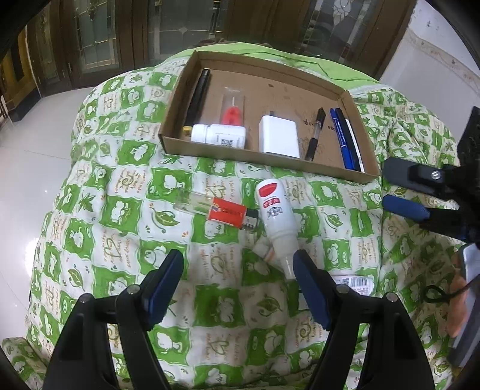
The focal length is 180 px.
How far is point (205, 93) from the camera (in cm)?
23.7
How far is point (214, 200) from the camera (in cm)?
17.4
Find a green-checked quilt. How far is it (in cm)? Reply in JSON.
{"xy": [234, 327], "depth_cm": 12.9}
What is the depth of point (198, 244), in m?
0.154
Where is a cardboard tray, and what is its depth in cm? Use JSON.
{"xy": [292, 92], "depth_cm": 27.8}
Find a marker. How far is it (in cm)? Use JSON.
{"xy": [345, 153], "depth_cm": 24.5}
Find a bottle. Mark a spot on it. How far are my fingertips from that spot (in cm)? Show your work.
Where the fingertips would meet: at (238, 250), depth: about 13.1 cm
Bottle: at (277, 217), depth: about 15.8 cm
Ahead = object depth - fingertip depth = 15.8 - 13.1 = 2.7 cm
Right of the fingertips: about 3.4 cm
Down from the fingertips: about -2.2 cm
Straight-line distance = sqrt(ahead^2 + right^2 + down^2) = sqrt(2.7^2 + 3.4^2 + (-2.2)^2) = 4.9 cm
